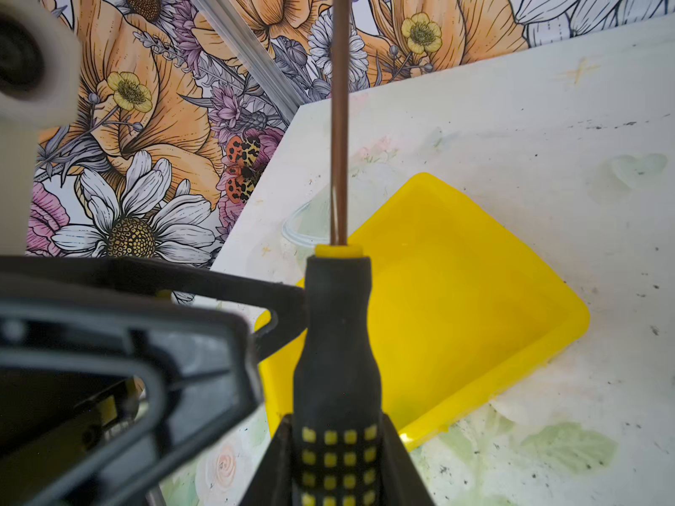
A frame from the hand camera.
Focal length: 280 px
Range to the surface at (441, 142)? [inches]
15.4 inches

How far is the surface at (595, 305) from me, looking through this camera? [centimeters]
21.8 centimeters

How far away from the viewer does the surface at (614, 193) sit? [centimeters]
24.7 centimeters

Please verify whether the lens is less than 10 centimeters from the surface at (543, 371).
No

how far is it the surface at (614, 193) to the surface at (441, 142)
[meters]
0.196 meters

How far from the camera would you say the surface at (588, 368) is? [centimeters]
20.4 centimeters

